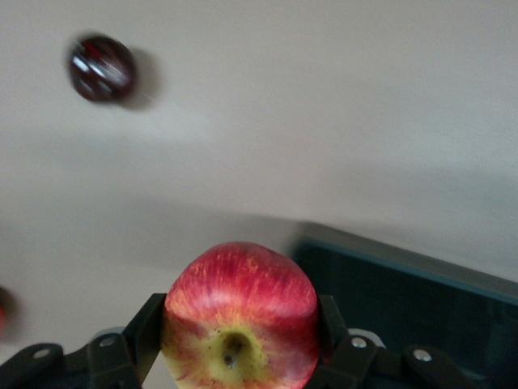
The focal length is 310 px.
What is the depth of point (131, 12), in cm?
30.6
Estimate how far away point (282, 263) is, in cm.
14.2
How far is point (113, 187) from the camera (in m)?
0.34
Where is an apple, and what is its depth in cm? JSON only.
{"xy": [240, 301], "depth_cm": 12.5}
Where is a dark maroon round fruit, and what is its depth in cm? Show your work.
Pixel: (101, 67)
Edge pixels: (102, 35), (102, 103)
Span in the image = 103 − 35 = 68 px
True span ≈ 5.7 cm
Depth = focal length × true span / span in the image = 310 × 5.7 / 68 = 26.0 cm
